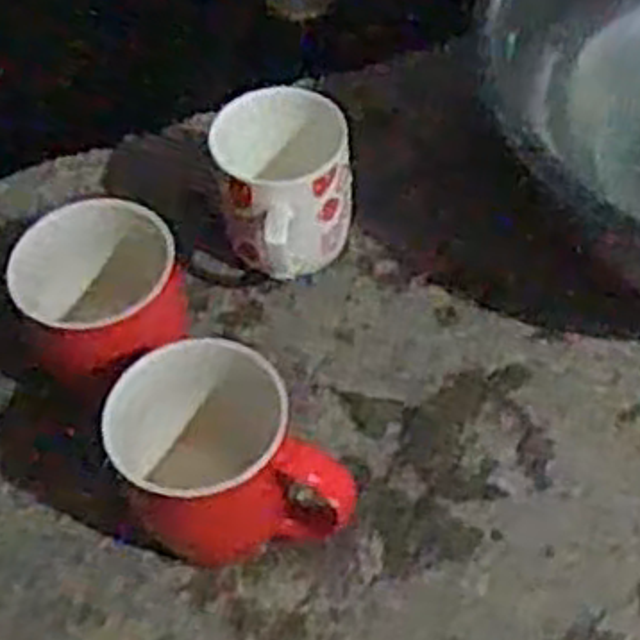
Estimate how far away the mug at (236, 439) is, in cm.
56.3
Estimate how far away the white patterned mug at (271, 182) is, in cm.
66.8
